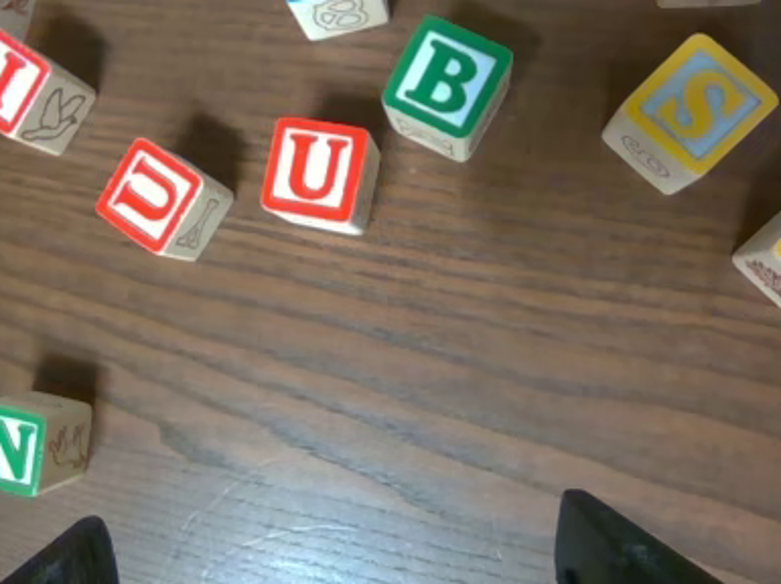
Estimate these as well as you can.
Which of the two gets the smaller horizontal pixel coordinate, the yellow-topped cube near (698, 104) or the red-lettered wooden cube near (163, 201)?
the red-lettered wooden cube
If you faced the camera, which of your ears, left or right, would be farther from the yellow-topped cube near (698, 104)?
right
In image coordinates where y increases downward, which object has the smaller y value: the red-lettered wooden cube near (163, 201) or the yellow-topped cube near (698, 104)?
the yellow-topped cube
